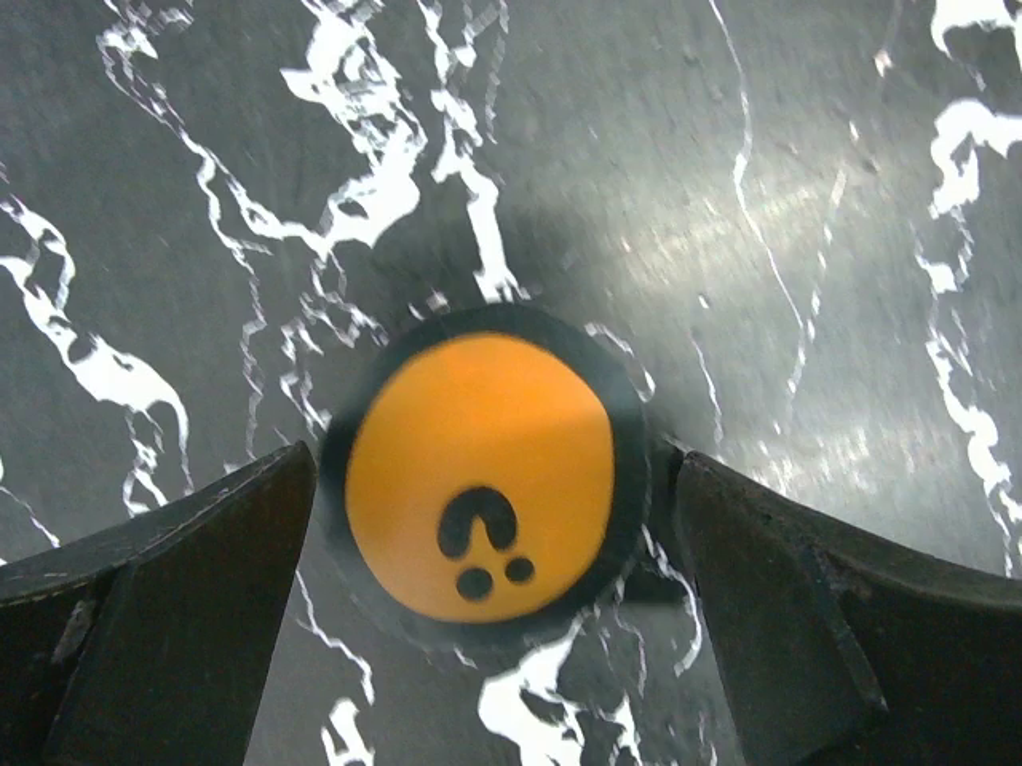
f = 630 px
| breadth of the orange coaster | 8.1 centimetres |
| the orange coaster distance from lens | 15.5 centimetres |
